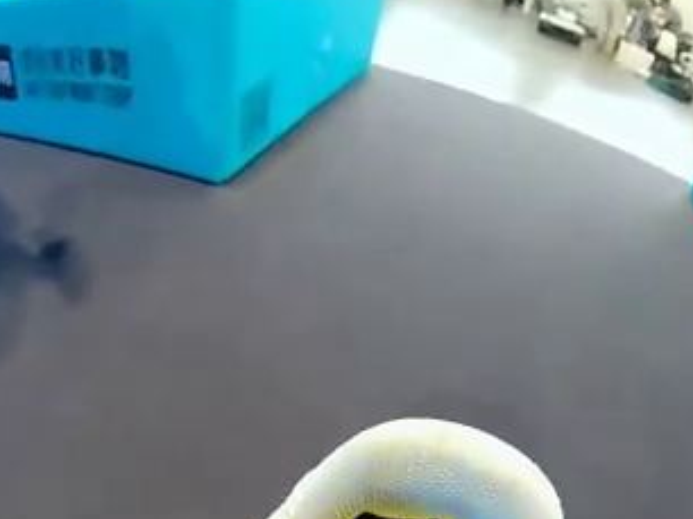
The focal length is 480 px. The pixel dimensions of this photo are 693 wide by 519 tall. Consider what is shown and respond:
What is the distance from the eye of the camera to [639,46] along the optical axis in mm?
4942

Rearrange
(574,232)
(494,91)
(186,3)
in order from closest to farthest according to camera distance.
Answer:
(186,3) → (574,232) → (494,91)

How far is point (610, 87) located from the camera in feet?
13.496

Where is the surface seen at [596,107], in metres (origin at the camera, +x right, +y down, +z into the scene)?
(2.004, -1.342, 3.430)

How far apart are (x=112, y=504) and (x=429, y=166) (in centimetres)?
31.8

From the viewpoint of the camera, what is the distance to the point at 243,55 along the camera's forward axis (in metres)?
0.276

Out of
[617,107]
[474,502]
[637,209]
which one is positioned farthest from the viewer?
[617,107]

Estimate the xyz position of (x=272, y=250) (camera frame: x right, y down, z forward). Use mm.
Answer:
(-42, -6, 275)

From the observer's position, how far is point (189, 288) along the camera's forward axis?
0.807ft

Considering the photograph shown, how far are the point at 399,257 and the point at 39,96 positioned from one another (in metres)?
0.327

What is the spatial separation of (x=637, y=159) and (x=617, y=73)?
5.564 m

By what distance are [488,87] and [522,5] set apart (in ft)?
11.155

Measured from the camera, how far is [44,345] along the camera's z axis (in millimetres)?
207

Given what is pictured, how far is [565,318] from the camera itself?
0.262m

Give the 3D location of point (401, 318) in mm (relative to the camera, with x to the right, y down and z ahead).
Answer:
(29, 30, 246)

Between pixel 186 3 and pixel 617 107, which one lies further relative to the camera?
pixel 617 107

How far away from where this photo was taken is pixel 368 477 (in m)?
0.097

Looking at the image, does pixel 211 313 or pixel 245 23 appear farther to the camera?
pixel 245 23

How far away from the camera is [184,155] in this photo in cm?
31.7

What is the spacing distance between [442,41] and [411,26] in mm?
488

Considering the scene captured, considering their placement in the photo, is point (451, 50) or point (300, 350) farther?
point (451, 50)

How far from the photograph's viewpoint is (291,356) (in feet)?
0.720

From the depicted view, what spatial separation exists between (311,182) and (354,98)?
0.170 metres
